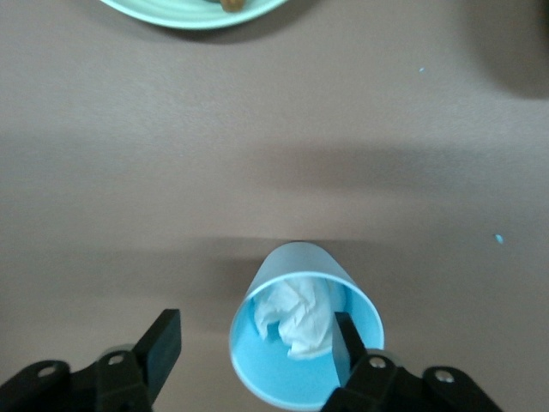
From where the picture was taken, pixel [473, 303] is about 9.9 inches away.
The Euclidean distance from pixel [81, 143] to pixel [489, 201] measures 11.3 inches.
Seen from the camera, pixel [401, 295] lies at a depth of 9.8 inches.
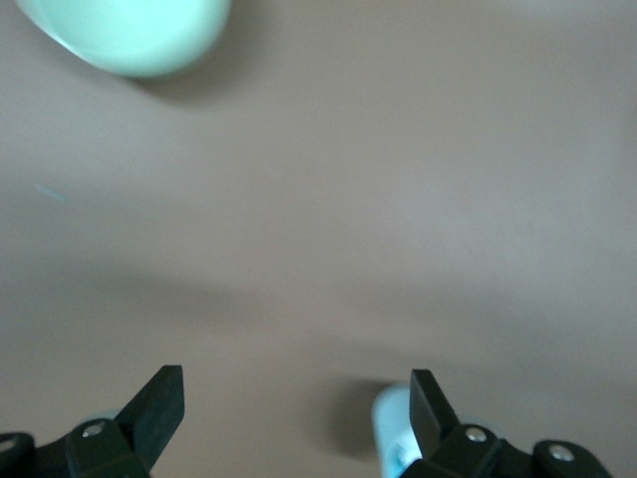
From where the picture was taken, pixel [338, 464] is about 13.9 inches away.
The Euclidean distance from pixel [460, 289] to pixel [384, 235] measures 3.4 inches.
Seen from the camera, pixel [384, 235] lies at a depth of 13.3 inches.
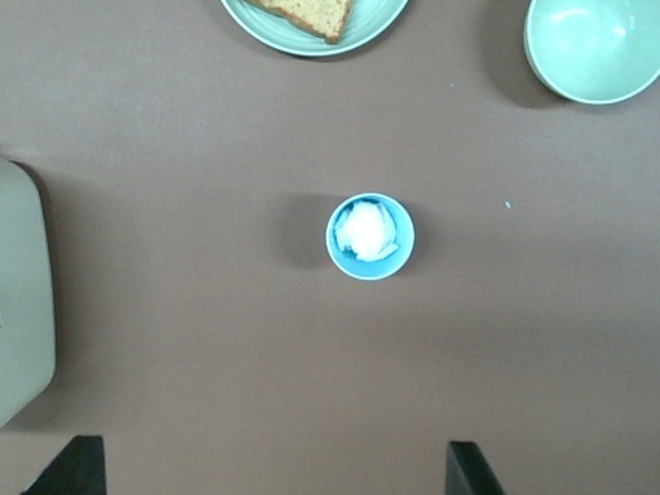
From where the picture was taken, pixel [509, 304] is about 24.2 inches away.
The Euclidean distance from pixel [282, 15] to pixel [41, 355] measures 15.8 inches.
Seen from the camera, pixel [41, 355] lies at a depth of 21.9 inches.
